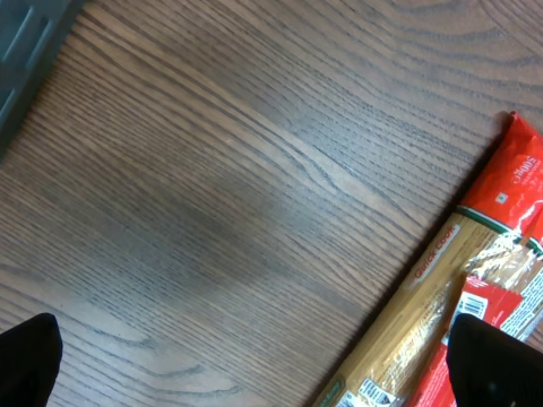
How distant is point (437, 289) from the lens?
0.225 m

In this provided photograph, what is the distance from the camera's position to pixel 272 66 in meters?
0.222

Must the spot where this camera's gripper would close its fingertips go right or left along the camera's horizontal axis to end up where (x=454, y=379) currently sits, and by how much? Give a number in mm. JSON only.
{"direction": "right", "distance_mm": 50}

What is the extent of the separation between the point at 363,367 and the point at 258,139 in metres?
0.159

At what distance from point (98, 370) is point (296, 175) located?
18.7 cm

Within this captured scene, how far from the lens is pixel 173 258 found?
23.5 cm

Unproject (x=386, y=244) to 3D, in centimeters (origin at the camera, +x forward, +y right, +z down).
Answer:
(24.8, 7.6, 2.7)

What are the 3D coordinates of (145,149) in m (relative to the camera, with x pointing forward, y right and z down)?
(0.222, -0.078, -0.033)

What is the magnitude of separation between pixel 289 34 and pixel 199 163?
0.094 m

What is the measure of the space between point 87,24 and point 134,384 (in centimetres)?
23.4

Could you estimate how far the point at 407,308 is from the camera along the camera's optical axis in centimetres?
23.2

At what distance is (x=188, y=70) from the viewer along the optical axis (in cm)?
21.7

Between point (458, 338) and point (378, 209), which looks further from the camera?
point (378, 209)

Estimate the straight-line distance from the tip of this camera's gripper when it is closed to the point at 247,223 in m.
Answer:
0.143

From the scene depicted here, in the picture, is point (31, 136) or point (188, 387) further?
point (188, 387)

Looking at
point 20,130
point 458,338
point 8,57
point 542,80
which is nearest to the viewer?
point 458,338

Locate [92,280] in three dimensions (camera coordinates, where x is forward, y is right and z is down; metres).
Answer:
(0.232, -0.117, 0.050)

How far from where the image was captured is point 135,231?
0.752ft

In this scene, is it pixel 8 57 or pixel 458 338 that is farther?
pixel 8 57

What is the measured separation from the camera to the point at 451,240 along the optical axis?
0.229 m

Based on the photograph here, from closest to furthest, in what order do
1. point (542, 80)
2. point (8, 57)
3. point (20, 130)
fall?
1. point (8, 57)
2. point (20, 130)
3. point (542, 80)

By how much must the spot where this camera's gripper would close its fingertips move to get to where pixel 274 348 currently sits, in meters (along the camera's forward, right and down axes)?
(0.157, 0.008, 0.066)

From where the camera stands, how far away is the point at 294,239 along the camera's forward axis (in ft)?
0.790

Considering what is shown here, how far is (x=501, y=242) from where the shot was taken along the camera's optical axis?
0.717ft

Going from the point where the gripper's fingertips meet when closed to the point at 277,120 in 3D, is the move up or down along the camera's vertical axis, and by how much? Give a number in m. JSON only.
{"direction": "up", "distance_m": 0.085}

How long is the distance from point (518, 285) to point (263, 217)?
153 mm

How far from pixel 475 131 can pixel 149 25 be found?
0.212 meters
